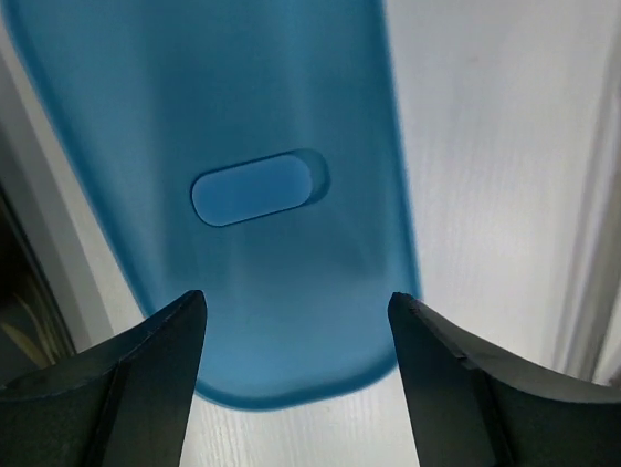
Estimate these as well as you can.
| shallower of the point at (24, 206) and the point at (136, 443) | The point at (136, 443). |
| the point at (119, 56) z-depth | 122 mm. |
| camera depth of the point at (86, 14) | 117 mm. |
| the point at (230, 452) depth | 258 mm. |
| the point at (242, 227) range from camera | 146 mm. |
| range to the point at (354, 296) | 159 mm. |
